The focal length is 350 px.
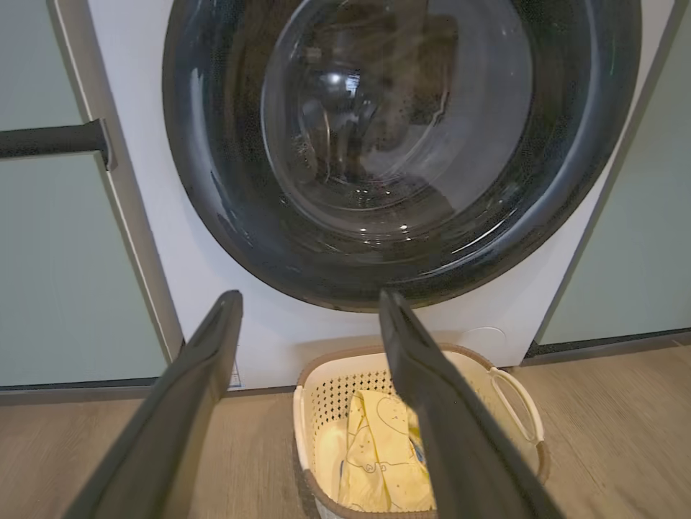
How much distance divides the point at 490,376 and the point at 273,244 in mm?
358

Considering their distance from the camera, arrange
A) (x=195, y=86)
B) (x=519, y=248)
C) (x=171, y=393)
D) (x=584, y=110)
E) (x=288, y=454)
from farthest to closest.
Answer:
1. (x=288, y=454)
2. (x=519, y=248)
3. (x=584, y=110)
4. (x=195, y=86)
5. (x=171, y=393)

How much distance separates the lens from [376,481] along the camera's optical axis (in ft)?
1.537

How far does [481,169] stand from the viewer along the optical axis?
0.437 metres

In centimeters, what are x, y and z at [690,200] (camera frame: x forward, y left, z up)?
(52.3, -49.4, 8.4)

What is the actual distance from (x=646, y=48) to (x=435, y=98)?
23.1 cm

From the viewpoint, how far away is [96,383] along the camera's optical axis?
578 millimetres

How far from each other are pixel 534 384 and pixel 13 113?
0.872 m

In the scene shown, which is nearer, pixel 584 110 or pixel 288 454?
pixel 584 110

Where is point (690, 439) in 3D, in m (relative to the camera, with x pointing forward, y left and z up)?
(0.610, -0.579, -0.301)

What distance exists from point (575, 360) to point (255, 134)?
0.748 meters

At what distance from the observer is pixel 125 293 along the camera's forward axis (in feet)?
1.526

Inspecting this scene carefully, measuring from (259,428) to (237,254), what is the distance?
0.343 meters

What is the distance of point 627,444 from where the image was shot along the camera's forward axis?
59.7cm

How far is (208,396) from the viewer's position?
7.4 cm

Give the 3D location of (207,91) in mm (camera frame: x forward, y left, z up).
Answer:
(322, 132, 161)

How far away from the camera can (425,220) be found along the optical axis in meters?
0.467

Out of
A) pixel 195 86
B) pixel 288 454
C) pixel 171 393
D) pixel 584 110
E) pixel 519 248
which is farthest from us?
pixel 288 454

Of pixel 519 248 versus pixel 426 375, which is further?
pixel 519 248

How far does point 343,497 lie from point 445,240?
14.38 inches

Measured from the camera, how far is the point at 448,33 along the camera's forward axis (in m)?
0.359

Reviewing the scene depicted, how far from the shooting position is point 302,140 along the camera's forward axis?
1.324ft
